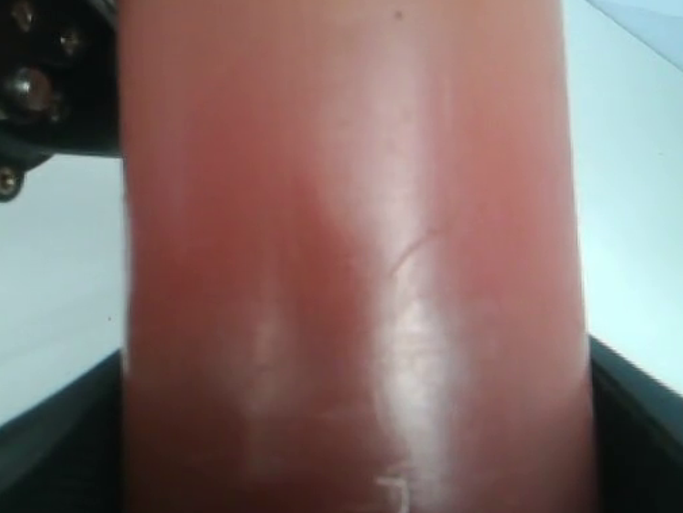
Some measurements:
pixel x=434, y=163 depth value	85mm
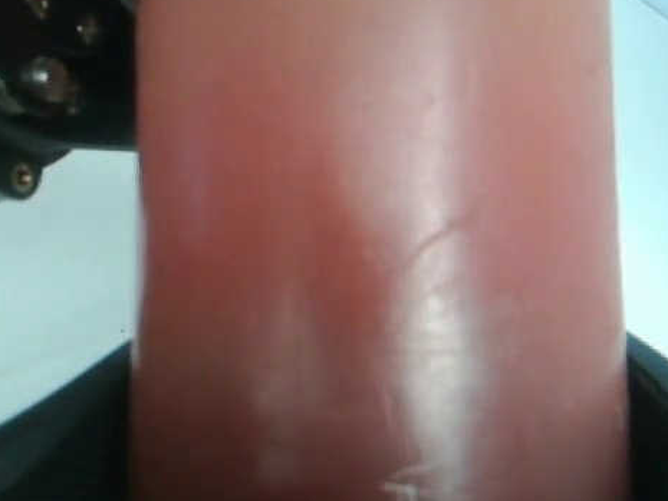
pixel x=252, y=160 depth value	87mm
